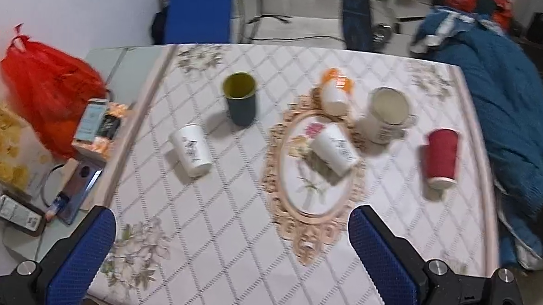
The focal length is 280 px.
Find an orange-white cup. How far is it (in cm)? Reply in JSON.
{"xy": [335, 89], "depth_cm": 55.7}
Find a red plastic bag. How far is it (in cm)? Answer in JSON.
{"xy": [51, 84], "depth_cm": 55.7}
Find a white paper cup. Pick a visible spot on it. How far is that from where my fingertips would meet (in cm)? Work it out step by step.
Where the fingertips would meet: pixel (230, 197), depth ≈ 13.1 cm
White paper cup: pixel (189, 140), depth ≈ 53.3 cm
Forward = object depth − fingertip depth = 53.3 − 13.1 = 40.2 cm
Right of the fingertips ≈ -7.8 cm
Down from the fingertips ≈ -0.2 cm
Distance = √(forward² + right² + down²) = √(40.2² + (-7.8)² + (-0.2)²) = 41.0 cm
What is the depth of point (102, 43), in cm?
93.9
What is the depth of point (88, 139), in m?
0.57
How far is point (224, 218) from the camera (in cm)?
50.2
